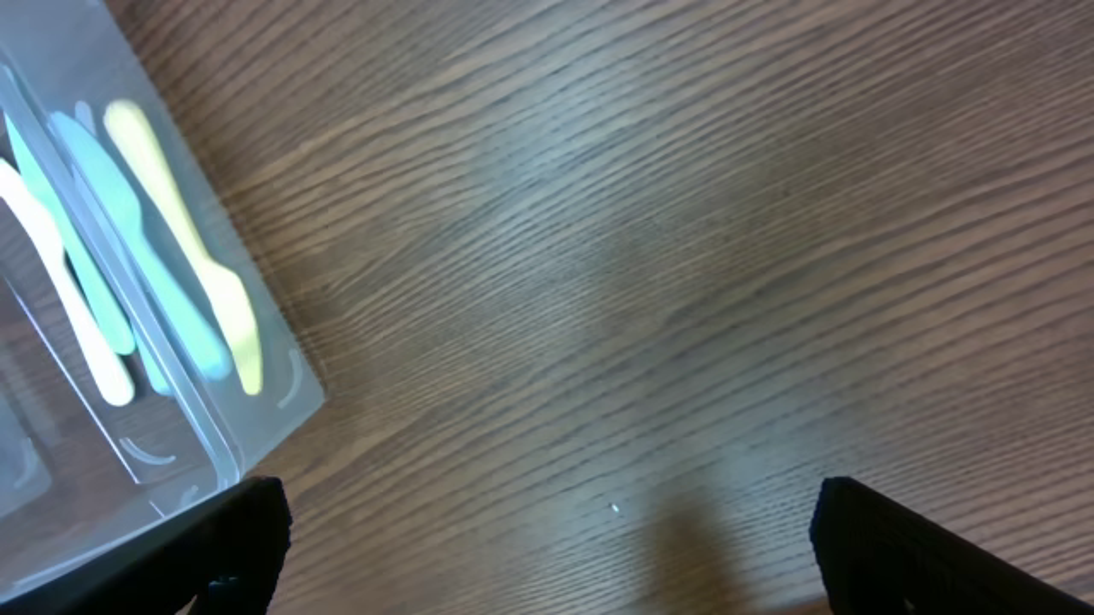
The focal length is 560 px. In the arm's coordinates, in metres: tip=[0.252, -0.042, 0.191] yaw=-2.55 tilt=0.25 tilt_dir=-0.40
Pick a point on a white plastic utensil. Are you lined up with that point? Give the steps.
White plastic utensil: pixel (111, 378)
Where the gripper would land: (597, 290)
Error right in the picture ≈ -0.298 m
Error up in the picture ≈ -0.066 m
Picture right, in the arm's axes = (cos(yaw), sin(yaw)) = (cos(-2.55), sin(-2.55)) = (-0.830, -0.558)
Picture up, in the arm's axes = (-sin(yaw), cos(yaw)) = (0.558, -0.830)
Move = error right * picture right + error up * picture up = -0.298 * (-0.830, -0.558) + (-0.066) * (0.558, -0.830) = (0.211, 0.221) m
New position = tip + move = (0.252, -0.042) + (0.211, 0.221) = (0.463, 0.179) m
Distance to move = sqrt(0.211^2 + 0.221^2) = 0.306 m
Lined up (within 0.02 m)? 0.306 >= 0.02, so no
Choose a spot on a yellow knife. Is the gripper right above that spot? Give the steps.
Yellow knife: pixel (134, 139)
Where the gripper would land: (597, 290)
Error right in the picture ≈ -0.254 m
Error up in the picture ≈ 0.076 m
Picture right, in the arm's axes = (cos(yaw), sin(yaw)) = (cos(-2.55), sin(-2.55)) = (-0.830, -0.558)
Picture up, in the arm's axes = (-sin(yaw), cos(yaw)) = (0.558, -0.830)
Move = error right * picture right + error up * picture up = -0.254 * (-0.830, -0.558) + 0.076 * (0.558, -0.830) = (0.253, 0.079) m
New position = tip + move = (0.252, -0.042) + (0.253, 0.079) = (0.505, 0.037) m
Distance to move = sqrt(0.253^2 + 0.079^2) = 0.265 m
Lined up (within 0.02 m)? 0.265 >= 0.02, so no
